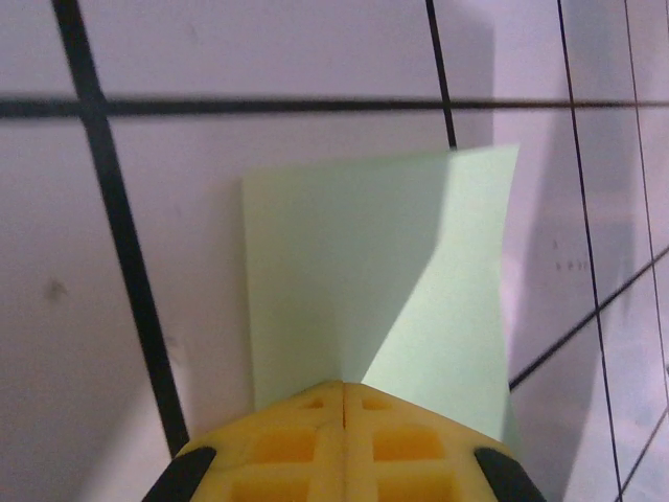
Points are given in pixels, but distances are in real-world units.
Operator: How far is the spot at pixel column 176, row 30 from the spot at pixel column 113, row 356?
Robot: Approx. 6.0 cm
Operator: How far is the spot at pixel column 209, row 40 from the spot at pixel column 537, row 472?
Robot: Approx. 18.2 cm
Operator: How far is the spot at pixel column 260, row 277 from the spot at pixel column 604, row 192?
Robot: Approx. 20.5 cm
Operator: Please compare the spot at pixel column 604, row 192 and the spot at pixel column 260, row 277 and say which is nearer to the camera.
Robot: The spot at pixel column 260, row 277
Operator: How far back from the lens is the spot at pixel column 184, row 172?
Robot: Approx. 7.7 cm
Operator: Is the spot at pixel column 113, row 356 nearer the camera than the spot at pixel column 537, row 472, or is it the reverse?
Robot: The spot at pixel column 113, row 356
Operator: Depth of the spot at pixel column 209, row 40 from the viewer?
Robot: Approx. 8.1 cm
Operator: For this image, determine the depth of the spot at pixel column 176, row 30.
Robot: Approx. 7.7 cm
